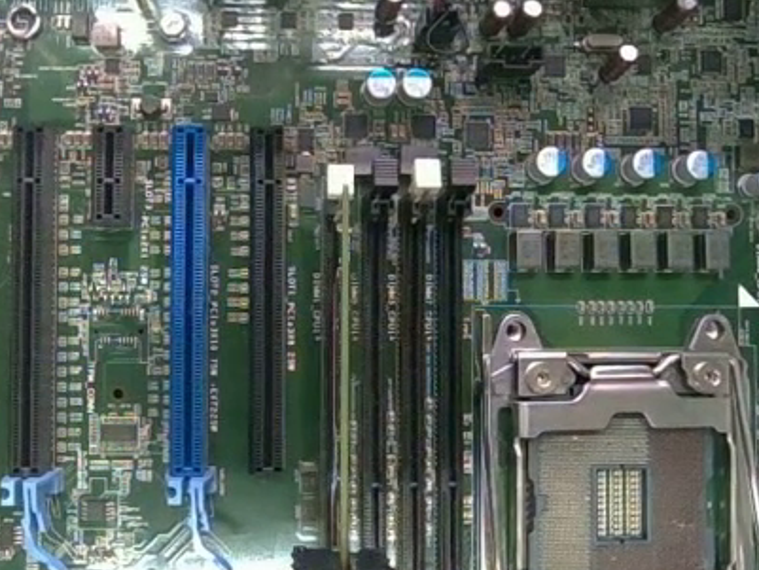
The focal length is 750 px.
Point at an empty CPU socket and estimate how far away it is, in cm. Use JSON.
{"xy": [623, 500], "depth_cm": 20.6}
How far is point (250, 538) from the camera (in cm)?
20.3
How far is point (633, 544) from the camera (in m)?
0.205
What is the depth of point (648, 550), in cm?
20.5
